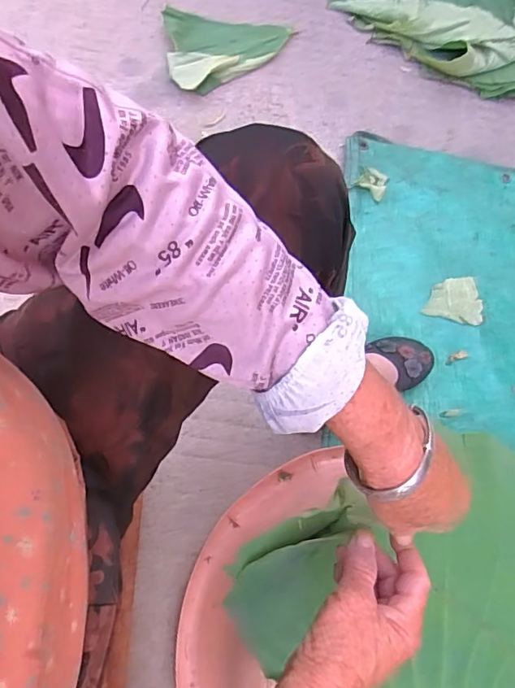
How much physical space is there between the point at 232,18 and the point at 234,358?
0.982 m

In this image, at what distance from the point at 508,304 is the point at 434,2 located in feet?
2.125

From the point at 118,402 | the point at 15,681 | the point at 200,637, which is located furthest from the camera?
the point at 200,637

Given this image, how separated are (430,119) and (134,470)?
852mm

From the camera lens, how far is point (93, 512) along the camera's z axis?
319 millimetres

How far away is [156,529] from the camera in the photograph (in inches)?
25.58

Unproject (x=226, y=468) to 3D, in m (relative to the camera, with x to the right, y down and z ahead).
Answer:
(-0.042, 0.168, 0.683)

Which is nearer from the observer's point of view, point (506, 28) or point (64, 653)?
point (64, 653)

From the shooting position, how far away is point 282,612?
16.78 inches

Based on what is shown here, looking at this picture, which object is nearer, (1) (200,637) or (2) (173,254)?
(2) (173,254)

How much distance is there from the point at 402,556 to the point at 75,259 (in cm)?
31.0

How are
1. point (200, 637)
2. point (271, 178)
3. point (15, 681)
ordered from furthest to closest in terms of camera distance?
1. point (200, 637)
2. point (271, 178)
3. point (15, 681)

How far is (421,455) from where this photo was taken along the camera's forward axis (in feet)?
0.951

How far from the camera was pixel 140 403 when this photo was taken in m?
0.358

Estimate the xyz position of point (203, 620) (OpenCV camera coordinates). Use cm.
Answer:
(-6.5, 33.1, 60.2)

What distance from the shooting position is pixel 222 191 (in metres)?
0.255

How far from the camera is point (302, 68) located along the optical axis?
95.3 cm

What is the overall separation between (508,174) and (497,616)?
74.4 cm

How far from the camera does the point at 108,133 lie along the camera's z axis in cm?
21.2

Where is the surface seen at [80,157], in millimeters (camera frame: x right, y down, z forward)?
(-74, -78, 211)

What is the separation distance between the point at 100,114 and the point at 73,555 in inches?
8.46

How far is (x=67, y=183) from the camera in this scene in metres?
0.204
